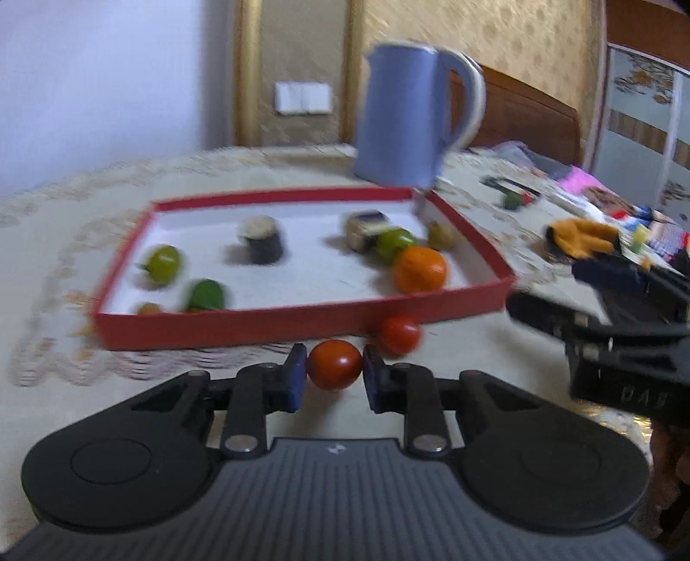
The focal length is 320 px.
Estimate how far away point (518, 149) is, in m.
1.240
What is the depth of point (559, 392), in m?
0.168
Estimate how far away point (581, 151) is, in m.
1.849
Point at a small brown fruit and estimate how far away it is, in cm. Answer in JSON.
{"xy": [441, 235], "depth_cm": 29.9}
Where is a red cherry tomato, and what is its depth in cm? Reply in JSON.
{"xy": [334, 364], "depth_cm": 13.1}
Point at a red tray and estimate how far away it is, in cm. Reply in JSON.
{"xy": [259, 324], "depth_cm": 18.5}
